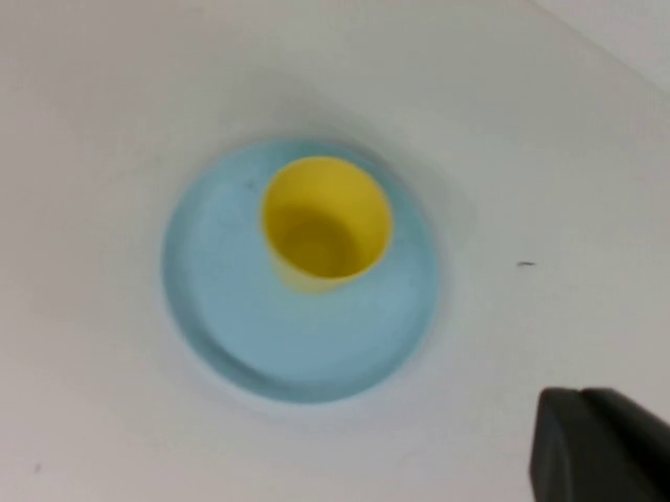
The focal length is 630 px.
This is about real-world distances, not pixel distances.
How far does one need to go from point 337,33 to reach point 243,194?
0.15 meters

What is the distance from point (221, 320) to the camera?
1.413ft

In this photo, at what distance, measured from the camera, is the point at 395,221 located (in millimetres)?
460

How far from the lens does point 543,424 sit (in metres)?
0.11

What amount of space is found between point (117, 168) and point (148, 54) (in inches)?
3.54

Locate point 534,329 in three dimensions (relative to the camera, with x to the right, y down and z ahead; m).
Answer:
(0.151, 0.052, 0.461)

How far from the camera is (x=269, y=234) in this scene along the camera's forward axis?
16.75 inches

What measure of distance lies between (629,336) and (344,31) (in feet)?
1.03

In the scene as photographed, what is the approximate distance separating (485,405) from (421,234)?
0.422 feet

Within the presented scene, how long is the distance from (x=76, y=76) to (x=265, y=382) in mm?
255

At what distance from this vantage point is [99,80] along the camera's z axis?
457 mm

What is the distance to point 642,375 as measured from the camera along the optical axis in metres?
0.47

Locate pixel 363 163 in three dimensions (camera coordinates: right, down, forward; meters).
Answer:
(0.028, -0.070, 0.468)

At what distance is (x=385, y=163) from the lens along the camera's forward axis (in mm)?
472

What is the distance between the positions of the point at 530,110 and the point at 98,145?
325 mm

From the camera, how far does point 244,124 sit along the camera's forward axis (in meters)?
0.46

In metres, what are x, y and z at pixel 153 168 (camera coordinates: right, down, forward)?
(-0.122, -0.063, 0.449)

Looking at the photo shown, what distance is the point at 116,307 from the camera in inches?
16.80
